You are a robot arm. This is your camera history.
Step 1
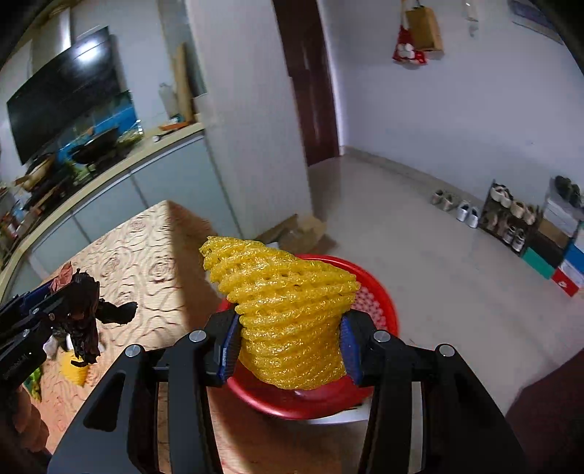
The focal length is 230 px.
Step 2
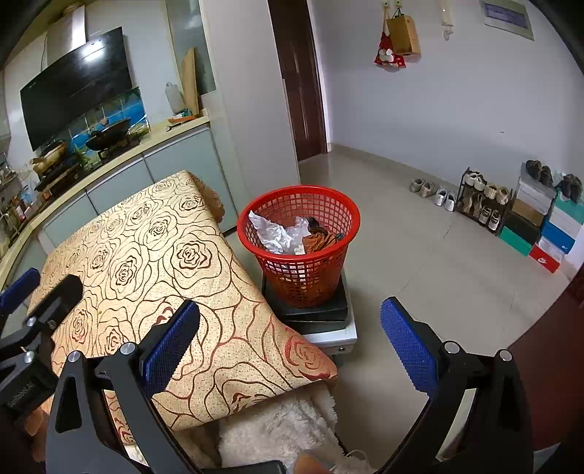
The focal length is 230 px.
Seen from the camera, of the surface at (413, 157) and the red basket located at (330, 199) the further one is the surface at (413, 157).
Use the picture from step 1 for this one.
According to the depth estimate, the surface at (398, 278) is 0.992 meters from the camera.
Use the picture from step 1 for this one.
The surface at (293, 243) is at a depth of 0.975 meters.
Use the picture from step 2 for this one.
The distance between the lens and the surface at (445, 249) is 1.067 meters.
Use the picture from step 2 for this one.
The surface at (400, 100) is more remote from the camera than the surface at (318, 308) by 0.946 meters.
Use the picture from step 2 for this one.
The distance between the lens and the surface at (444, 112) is 1.152 meters.
